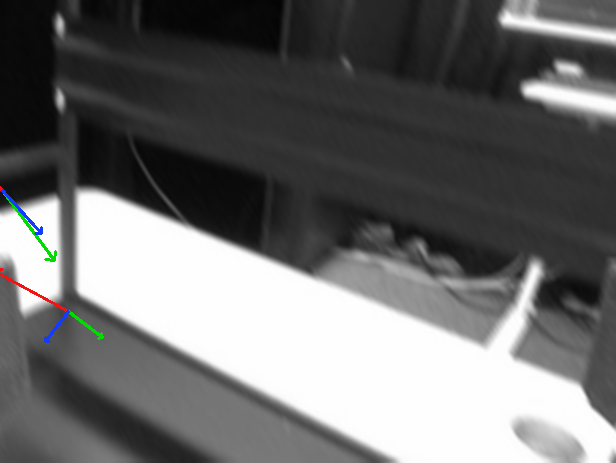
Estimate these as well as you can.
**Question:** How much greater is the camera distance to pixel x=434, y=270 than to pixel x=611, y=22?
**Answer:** About 0.50 m

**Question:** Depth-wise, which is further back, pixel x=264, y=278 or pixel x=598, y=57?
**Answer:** Pixel x=598, y=57

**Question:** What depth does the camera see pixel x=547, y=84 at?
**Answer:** About 1.44 m

